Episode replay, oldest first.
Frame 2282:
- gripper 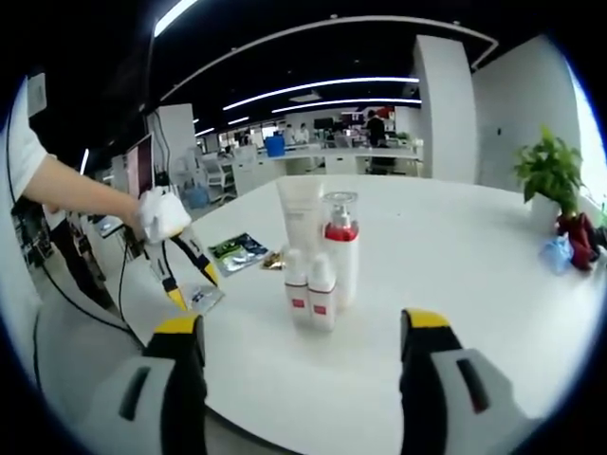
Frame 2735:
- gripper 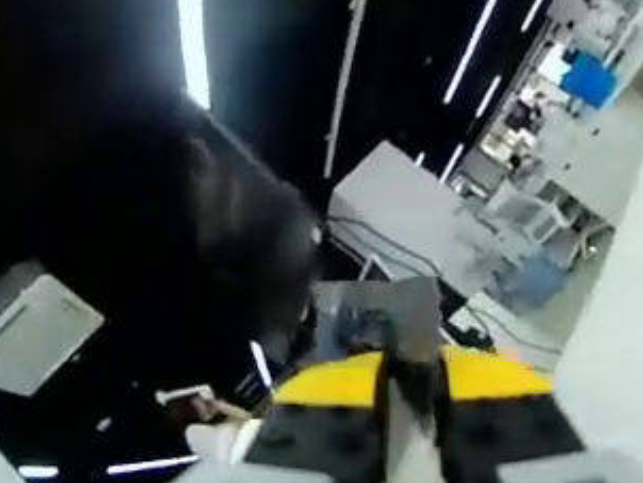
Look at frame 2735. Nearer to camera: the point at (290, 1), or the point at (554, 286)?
That would be the point at (290, 1).
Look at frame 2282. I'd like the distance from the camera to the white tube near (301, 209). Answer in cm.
About 23.8 cm.
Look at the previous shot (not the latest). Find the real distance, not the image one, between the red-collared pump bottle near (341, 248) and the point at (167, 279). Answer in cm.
27.0 cm or so.
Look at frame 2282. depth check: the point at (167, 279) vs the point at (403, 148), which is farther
The point at (403, 148) is deeper.
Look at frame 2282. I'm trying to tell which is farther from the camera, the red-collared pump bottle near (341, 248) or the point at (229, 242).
The point at (229, 242) is the more distant one.
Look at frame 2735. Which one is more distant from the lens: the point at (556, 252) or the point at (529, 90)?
The point at (529, 90) sits farther back.
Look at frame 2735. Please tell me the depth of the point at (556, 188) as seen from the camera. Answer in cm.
It's about 316.5 cm away.
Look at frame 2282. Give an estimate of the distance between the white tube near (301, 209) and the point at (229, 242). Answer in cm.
roughly 33.8 cm
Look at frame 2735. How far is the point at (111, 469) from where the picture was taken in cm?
Approximately 474.0 cm.
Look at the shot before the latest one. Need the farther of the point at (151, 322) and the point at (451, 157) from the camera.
The point at (451, 157), I'd say.
